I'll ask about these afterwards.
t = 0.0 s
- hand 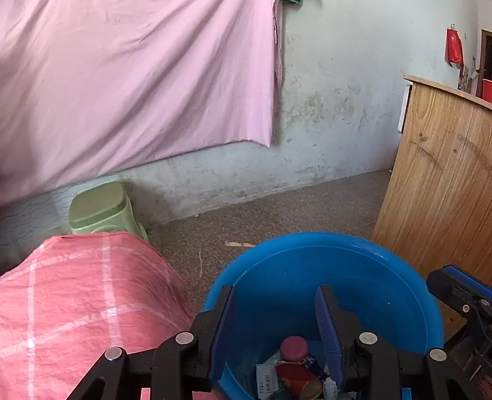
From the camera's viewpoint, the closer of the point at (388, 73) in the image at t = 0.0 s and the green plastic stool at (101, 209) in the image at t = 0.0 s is the green plastic stool at (101, 209) in the image at t = 0.0 s.
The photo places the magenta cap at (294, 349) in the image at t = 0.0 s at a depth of 381 mm.
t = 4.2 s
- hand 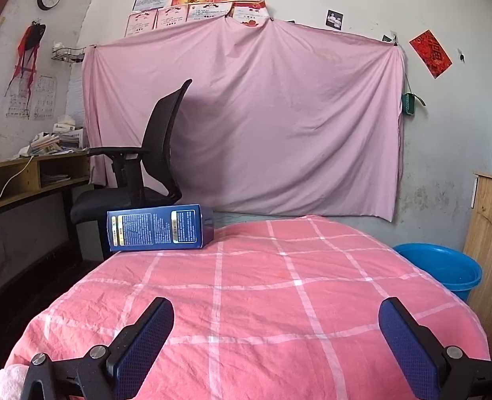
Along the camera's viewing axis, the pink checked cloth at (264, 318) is 230 mm out.
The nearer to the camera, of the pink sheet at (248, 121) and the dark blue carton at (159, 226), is the dark blue carton.
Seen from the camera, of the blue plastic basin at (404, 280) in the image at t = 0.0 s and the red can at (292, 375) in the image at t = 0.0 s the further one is the red can.
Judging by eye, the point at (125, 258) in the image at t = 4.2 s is 362 mm from the camera.
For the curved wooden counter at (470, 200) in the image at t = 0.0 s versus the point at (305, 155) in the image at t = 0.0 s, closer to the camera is the curved wooden counter at (470, 200) in the image at t = 0.0 s.
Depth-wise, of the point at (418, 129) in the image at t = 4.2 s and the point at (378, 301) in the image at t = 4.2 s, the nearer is the point at (378, 301) in the image at t = 4.2 s.
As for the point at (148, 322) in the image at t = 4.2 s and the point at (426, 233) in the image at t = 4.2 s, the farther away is the point at (426, 233) in the image at t = 4.2 s.
